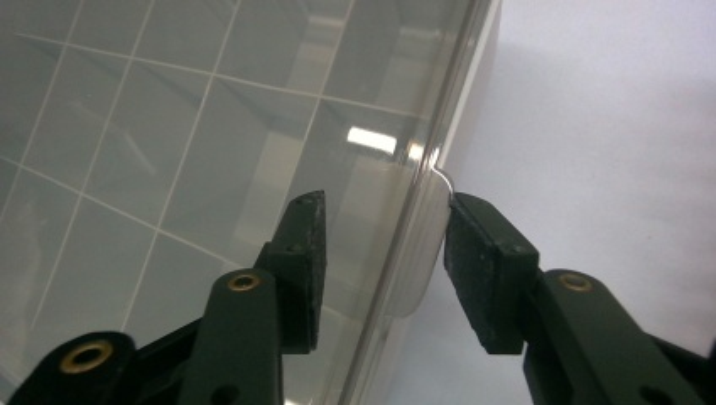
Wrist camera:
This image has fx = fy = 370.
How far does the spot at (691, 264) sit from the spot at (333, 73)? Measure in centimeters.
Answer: 16.7
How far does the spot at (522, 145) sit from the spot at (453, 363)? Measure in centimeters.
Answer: 10.9
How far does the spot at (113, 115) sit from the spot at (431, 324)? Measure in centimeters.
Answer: 20.2
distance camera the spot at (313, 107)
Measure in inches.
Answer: 6.4
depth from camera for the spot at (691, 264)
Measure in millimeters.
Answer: 147
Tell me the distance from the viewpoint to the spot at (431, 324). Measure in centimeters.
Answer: 17.8
